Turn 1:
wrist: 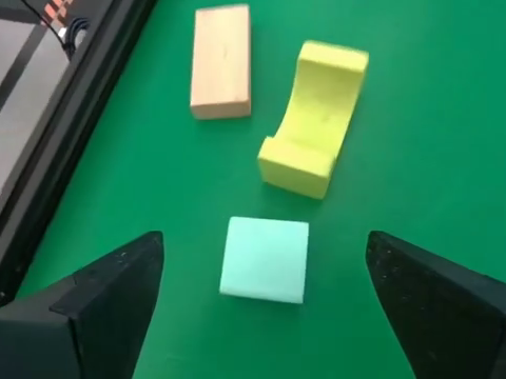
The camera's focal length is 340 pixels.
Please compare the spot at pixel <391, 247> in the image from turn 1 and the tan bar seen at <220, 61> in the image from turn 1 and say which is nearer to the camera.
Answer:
the spot at pixel <391, 247> in the image from turn 1
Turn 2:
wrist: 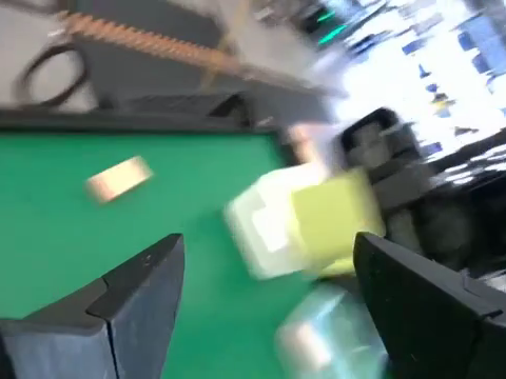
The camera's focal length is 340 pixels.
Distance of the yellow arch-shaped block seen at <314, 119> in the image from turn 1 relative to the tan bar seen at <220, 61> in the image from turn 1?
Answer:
6.0 cm
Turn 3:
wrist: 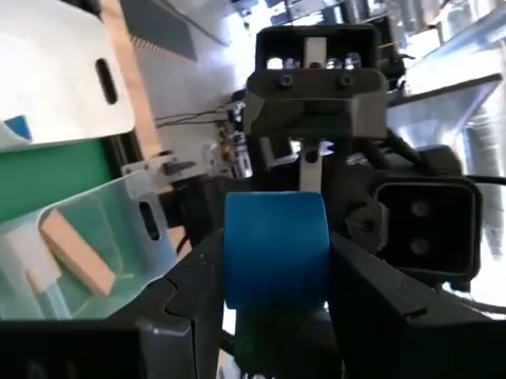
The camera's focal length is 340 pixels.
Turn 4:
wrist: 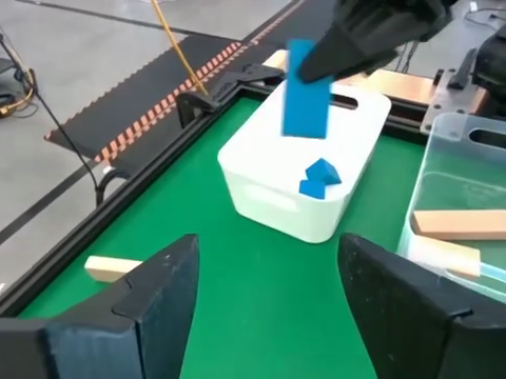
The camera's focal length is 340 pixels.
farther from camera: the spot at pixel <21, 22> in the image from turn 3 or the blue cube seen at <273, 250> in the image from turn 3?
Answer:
the spot at pixel <21, 22> in the image from turn 3
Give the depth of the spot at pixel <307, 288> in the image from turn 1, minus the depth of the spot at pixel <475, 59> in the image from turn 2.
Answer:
-387.1 cm
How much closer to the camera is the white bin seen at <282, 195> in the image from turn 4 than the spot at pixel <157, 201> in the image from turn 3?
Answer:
15.1 cm
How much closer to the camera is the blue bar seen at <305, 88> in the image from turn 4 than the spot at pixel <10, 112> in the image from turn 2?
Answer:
8.1 cm
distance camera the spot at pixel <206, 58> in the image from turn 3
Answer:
364.4 cm
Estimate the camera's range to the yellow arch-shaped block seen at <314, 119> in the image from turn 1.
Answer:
15.3 cm
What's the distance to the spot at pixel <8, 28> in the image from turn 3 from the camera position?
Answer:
33.3 cm
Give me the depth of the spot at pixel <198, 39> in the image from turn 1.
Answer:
18.0 cm
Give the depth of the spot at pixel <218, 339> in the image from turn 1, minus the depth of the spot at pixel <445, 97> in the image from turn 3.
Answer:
-63.6 cm
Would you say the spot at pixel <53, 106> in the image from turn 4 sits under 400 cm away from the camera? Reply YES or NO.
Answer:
YES
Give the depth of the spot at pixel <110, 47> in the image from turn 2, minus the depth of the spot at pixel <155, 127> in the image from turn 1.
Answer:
149.2 cm
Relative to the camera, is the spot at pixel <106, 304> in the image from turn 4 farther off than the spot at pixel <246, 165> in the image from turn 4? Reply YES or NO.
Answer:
NO
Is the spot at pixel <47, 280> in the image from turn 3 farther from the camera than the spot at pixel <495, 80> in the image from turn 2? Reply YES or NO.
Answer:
NO
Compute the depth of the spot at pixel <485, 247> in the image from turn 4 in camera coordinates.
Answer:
35.0 cm
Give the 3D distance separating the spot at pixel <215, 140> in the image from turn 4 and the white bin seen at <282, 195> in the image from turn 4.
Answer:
20.8 cm
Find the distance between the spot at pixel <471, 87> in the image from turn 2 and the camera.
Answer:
408.7 cm
